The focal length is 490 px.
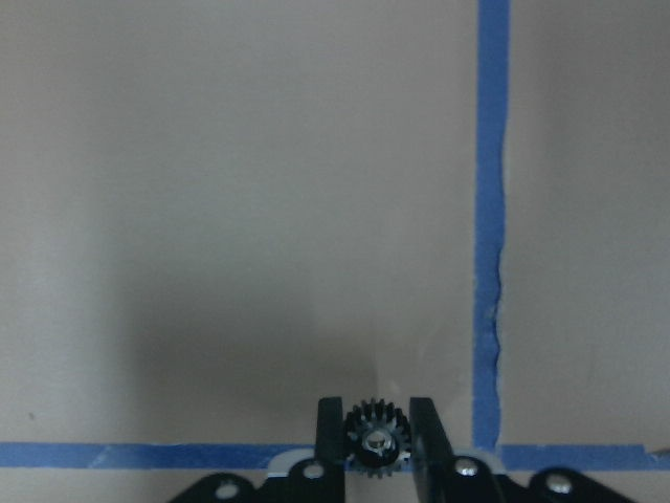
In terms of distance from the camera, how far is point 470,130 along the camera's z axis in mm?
182

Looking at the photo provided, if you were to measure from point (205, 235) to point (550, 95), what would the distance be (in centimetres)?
14.0

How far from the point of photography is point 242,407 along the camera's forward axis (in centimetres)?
19.6

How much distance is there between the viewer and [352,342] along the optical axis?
19.3cm

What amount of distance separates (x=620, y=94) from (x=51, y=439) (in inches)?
10.14

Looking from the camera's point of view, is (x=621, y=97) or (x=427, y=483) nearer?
(x=427, y=483)

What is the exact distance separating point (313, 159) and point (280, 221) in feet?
0.089

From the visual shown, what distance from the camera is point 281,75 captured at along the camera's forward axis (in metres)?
0.182

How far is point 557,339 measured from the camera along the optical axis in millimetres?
192

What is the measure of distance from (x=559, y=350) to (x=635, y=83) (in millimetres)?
103

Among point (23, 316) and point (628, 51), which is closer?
point (628, 51)

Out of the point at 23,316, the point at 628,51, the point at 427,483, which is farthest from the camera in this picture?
the point at 23,316

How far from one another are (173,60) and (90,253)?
0.268ft

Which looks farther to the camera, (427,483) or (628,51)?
(628,51)

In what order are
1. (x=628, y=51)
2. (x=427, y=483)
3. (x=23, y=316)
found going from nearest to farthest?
1. (x=427, y=483)
2. (x=628, y=51)
3. (x=23, y=316)

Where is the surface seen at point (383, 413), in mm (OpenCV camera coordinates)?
(13, 52, 157)

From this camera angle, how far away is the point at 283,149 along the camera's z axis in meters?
0.186

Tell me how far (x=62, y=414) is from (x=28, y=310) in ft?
0.145

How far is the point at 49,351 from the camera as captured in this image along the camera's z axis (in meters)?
0.198

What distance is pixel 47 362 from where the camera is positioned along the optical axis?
0.650 feet

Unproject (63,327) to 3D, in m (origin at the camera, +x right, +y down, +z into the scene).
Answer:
(-0.113, 0.031, 0.197)

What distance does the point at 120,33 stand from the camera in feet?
0.595

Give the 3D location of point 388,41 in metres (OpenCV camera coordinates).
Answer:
(0.016, -0.076, 0.178)
